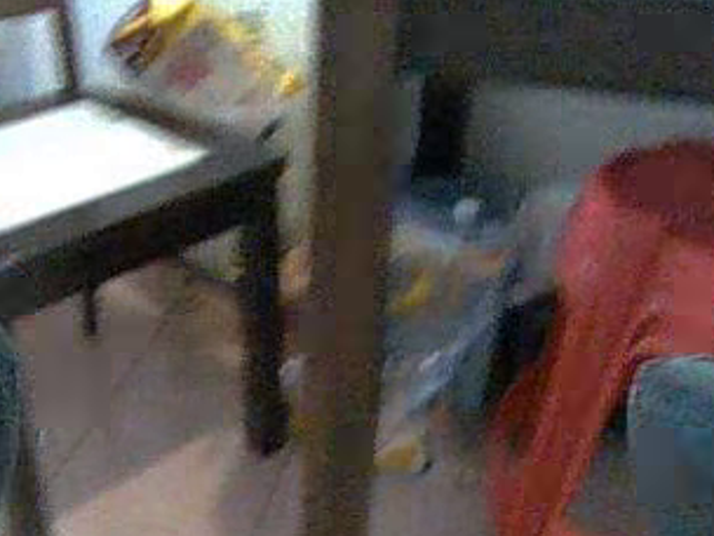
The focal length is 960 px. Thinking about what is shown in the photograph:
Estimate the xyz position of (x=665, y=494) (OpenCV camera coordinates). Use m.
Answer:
(0.031, 0.023, 0.097)

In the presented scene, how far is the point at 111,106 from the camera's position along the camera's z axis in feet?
3.661

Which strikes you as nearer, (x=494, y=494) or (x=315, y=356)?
(x=315, y=356)

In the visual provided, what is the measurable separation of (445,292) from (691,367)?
37.79 inches

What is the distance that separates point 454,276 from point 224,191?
10.45 inches

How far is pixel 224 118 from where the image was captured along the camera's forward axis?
1213 mm

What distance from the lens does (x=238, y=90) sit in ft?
4.010

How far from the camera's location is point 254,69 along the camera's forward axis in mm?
1229

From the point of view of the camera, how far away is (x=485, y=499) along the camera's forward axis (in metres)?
1.163

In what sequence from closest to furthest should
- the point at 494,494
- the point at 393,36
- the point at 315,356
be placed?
the point at 393,36 < the point at 315,356 < the point at 494,494

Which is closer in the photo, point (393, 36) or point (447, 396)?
point (393, 36)

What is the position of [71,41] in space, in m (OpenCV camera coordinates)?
(-0.358, -0.285, 1.183)

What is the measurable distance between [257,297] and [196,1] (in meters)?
0.387

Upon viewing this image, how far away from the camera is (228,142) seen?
104.2 centimetres

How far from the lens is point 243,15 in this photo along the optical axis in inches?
53.61

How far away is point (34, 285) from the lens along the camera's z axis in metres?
0.846

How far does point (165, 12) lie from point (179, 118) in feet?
0.514

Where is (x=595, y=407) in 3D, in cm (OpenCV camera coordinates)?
(21.6, 12.8, 88.6)

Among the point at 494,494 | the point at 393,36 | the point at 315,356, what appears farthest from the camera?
the point at 494,494

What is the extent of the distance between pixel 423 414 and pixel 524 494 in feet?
0.796

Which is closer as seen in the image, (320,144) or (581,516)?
(320,144)

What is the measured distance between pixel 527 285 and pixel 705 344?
0.416 meters

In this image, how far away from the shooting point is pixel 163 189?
0.946 meters
